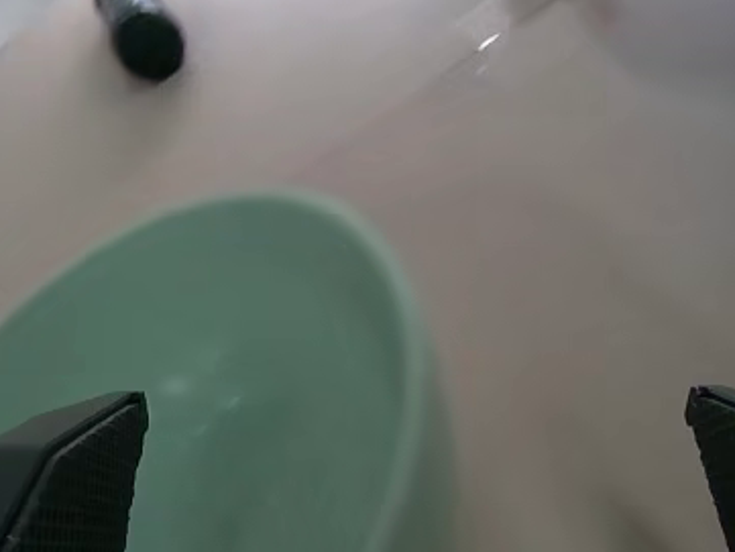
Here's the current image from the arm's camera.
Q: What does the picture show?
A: A blurry close-up of a green bowl on a pale surface, with dark gripper fingers at the lower edges and a dark-tipped object at the top left.
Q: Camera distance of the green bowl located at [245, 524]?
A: Approx. 0.170 m
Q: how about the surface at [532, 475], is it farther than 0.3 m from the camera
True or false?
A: False
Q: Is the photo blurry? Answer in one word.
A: Yes
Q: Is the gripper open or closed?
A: Wide open.
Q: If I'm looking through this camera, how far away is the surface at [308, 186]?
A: Approx. 0.264 m
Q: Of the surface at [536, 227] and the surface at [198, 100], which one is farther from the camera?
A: The surface at [198, 100]
